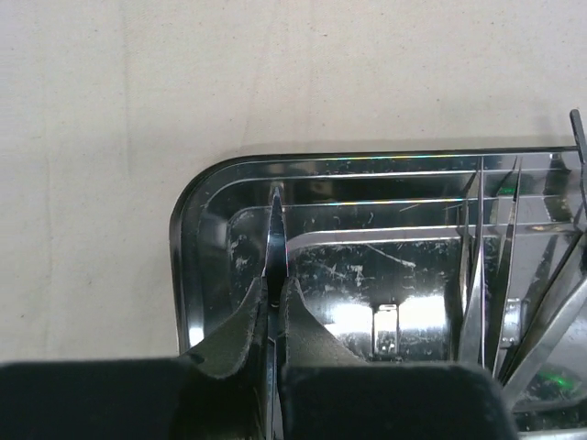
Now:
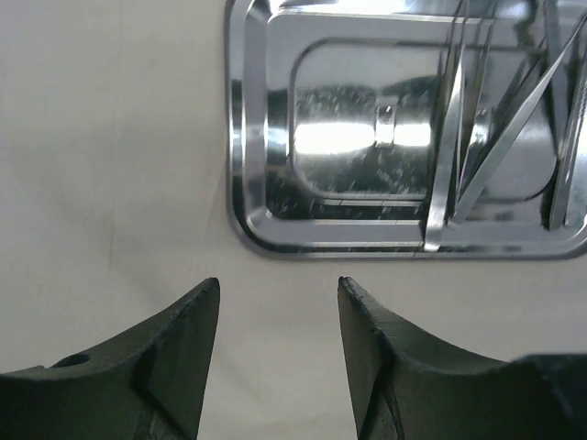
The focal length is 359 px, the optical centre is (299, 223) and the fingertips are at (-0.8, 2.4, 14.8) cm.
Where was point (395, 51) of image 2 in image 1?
[393, 246]
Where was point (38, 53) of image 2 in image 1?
out of view
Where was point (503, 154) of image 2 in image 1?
[544, 357]
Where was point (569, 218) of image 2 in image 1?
out of view
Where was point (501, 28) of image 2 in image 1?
[527, 206]
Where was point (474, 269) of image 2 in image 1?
out of view
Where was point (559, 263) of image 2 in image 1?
out of view
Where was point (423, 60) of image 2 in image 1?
[429, 254]
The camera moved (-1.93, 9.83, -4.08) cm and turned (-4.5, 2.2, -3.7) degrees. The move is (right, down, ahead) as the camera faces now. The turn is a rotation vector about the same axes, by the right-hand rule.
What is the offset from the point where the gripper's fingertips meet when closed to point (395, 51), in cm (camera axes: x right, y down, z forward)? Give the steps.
Same point in image 1: (393, 246)
Lens distortion: small
With the camera's turn undone = (393, 246) rotated by (4.5, -2.2, 3.7) degrees = (377, 223)
Parallax in y = 223 - 51 = 172 px
Pixels from centre = 223 - 223 = 0 px
Depth = (focal length * move down - pixels from centre * move ahead) / parallax = (359 * 9.83 - 0 * (-4.08)) / 172 = (3528.97 - 0) / 172 = 3528.97 / 172 = 20.5 cm
Right of the camera = (x - centre x) * depth / focal length = (395 - 299) * 20.5 / 359 = 5.5 cm
Down from the camera = (y - centre y) * depth / focal length = (51 - 223) * 20.5 / 359 = -9.8 cm
From the fingertips = (right, down, depth) - fingertips = (5.5, -9.8, 20.5) - (-0.8, 2.4, 14.8) = (6.3, -12.2, 5.7) cm
Would closing now pinch that exact spot? no
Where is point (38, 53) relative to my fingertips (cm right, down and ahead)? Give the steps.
Same point in image 1: out of view, so can't triangulate
Estimated depth: about 19.1 cm
Right of the camera: about -14.1 cm
Down from the camera: about -9.2 cm
From the fingertips = (right, down, depth) - fingertips = (-14.1, -9.2, 19.1) - (-0.8, 2.4, 14.8) = (-13.3, -11.6, 4.3) cm
Would closing now pinch that exact spot? no
